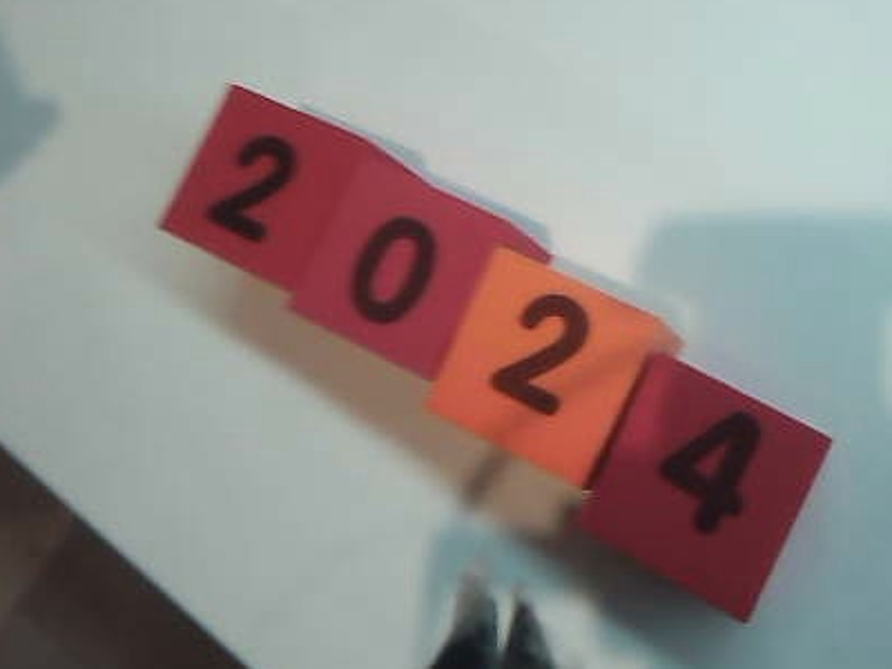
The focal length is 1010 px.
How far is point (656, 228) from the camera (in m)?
0.326
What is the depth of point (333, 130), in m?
0.300
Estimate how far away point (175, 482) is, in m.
0.343
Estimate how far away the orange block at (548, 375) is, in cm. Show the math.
Physical size ≈ 4.8 cm
Edge pixels: (511, 450), (592, 288)
Apparent size = √((592 − 511)² + (450 − 288)²) = 181 px
Depth = focal length × physical size / apparent size = 1010 × 4.8 / 181 = 26.8 cm
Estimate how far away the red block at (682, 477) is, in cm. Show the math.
Physical size ≈ 4.9 cm
Edge pixels: (612, 444), (790, 527)
Apparent size = √((790 − 612)² + (527 − 444)²) = 196 px
Depth = focal length × physical size / apparent size = 1010 × 4.9 / 196 = 25.2 cm
